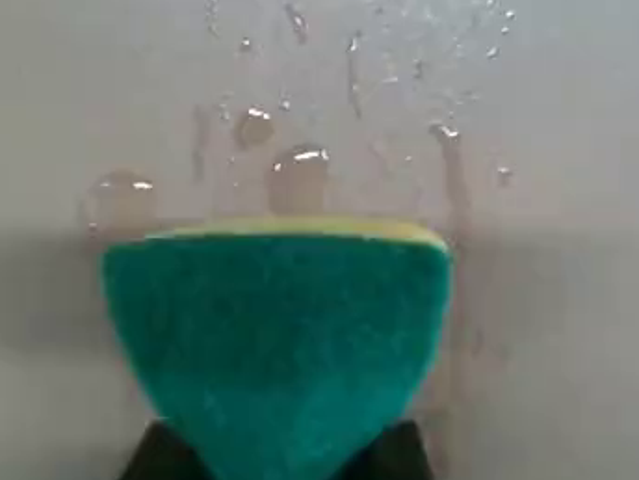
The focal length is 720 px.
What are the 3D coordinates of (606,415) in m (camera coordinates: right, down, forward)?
(0.072, 0.044, 0.178)

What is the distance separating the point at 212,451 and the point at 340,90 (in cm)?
8.5

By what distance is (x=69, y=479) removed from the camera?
18.7 cm

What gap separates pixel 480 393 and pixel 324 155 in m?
0.07

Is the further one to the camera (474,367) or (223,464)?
(474,367)

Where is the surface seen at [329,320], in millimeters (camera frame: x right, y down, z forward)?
(2, 14, 126)

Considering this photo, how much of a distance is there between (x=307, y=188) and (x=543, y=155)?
56 mm

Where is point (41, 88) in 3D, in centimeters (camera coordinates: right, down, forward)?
(-6.6, -3.6, 17.0)

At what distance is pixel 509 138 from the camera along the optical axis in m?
0.17

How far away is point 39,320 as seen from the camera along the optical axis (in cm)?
18.0

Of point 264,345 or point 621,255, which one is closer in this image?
point 264,345

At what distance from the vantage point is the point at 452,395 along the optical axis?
0.18 metres

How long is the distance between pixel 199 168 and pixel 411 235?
0.05 metres

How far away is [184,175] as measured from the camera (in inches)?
6.76

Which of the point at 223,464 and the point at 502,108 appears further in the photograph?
the point at 502,108

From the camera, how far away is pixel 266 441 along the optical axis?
126mm

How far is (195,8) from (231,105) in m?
0.02

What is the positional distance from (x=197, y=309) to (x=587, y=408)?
10.6cm

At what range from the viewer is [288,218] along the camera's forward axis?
0.17 metres

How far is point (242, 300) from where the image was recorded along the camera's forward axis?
0.13 meters

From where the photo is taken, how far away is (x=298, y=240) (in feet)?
0.42
